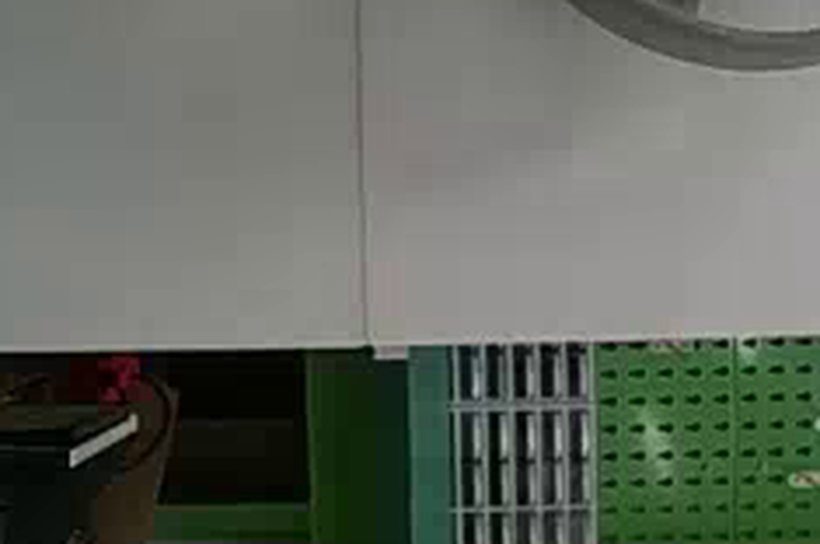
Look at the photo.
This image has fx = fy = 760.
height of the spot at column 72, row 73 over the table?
0.0 centimeters
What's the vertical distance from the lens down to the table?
43.5 centimeters
